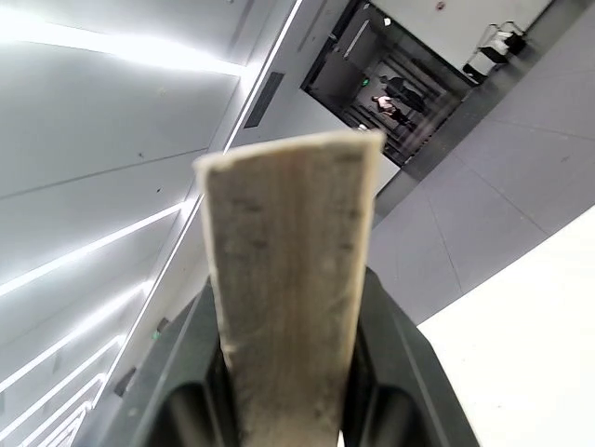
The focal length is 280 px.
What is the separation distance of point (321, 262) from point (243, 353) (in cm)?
2.5

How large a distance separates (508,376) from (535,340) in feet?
0.147

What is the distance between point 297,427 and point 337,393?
14mm

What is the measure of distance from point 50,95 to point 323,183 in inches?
100.18

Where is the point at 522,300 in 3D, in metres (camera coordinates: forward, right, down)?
(0.322, 0.259, 0.069)

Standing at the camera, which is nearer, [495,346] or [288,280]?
[288,280]

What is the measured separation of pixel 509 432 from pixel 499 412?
0.070ft

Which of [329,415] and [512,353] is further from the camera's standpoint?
[512,353]

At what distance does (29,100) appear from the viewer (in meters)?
1.716

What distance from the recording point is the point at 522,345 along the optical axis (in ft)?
0.939

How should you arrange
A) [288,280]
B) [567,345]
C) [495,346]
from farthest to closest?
[495,346] > [567,345] > [288,280]

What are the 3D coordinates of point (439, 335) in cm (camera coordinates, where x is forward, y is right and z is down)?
(39.6, 20.0, 13.4)

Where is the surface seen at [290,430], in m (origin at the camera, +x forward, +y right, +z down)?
(0.066, -0.001, 0.045)

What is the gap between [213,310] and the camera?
0.222 feet

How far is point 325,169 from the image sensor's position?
0.162 ft

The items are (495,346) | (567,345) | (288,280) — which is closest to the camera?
(288,280)

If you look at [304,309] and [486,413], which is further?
[486,413]

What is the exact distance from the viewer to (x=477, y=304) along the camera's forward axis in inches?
14.79

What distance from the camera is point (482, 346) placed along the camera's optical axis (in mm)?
326

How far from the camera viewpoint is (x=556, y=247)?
13.02 inches

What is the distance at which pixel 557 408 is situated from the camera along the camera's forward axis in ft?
0.728

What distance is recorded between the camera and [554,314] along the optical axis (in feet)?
0.913

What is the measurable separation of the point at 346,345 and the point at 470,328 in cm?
37.7
